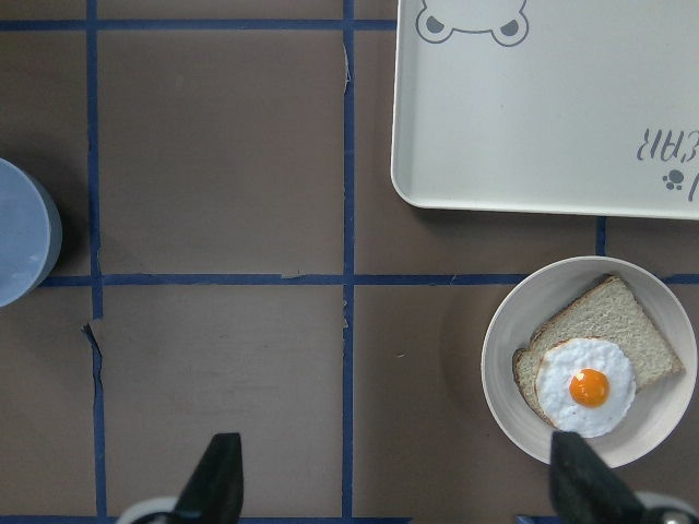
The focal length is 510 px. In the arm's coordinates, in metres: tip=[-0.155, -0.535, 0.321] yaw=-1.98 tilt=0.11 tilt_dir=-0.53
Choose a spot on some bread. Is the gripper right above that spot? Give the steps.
Bread: pixel (607, 313)
Going straight down, the gripper lands at: (364, 322)
Error right in the picture ≈ 0.222 m
Error up in the picture ≈ 0.006 m
Picture right, in the arm's axes = (cos(yaw), sin(yaw)) = (cos(-1.98), sin(-1.98)) = (-0.398, -0.917)
Picture up, in the arm's axes = (-sin(yaw), cos(yaw)) = (0.917, -0.398)
Move = error right × picture right + error up × picture up = 0.222 × (-0.398, -0.917) + 0.006 × (0.917, -0.398) = (-0.083, -0.206) m
Target = tip + move = (-0.155, -0.535) + (-0.083, -0.206) = (-0.238, -0.741) m
Length of the move = √((-0.083)² + (-0.206)²) = 0.222 m
Lined up (within 0.02 m)? 0.222 ≥ 0.02, so no
